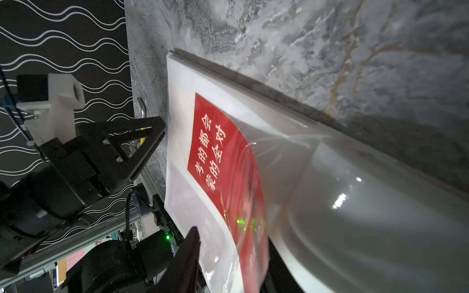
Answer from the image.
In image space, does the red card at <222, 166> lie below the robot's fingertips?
No.
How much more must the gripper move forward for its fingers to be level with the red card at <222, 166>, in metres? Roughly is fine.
0.06 metres.
